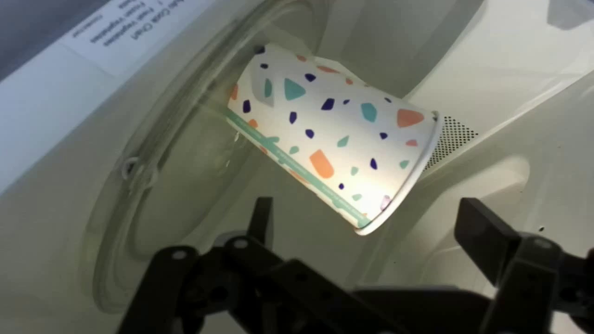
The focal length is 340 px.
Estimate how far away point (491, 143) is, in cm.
30.9
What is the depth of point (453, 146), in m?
0.354
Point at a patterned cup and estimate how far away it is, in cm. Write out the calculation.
Position in the image: (349, 138)
Opposite edges: (237, 82), (414, 182)
Apparent size = √((414 − 237)² + (182 − 82)²) = 203 px
Physical size ≈ 11.5 cm
Depth = focal length × physical size / apparent size = 340 × 11.5 / 203 = 19.3 cm
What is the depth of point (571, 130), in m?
0.216
